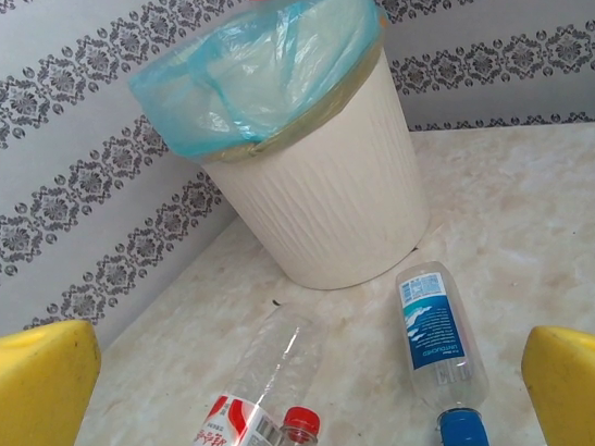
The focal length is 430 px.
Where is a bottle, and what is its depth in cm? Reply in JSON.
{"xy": [448, 373], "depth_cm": 31.5}
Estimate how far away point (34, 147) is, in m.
0.568
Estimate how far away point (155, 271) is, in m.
0.691
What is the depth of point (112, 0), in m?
0.631
